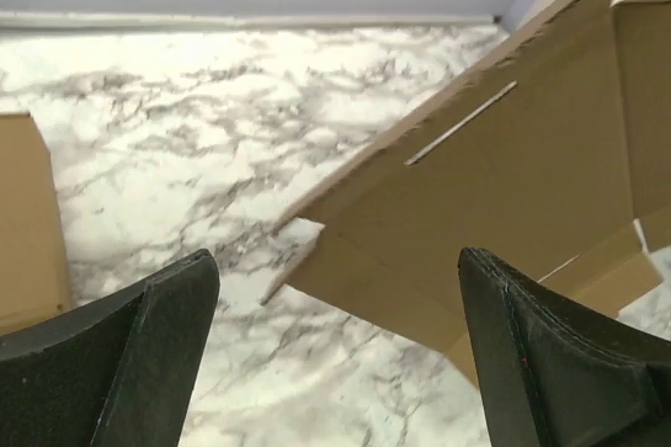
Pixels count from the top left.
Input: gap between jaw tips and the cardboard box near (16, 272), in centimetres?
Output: ~28.4 cm
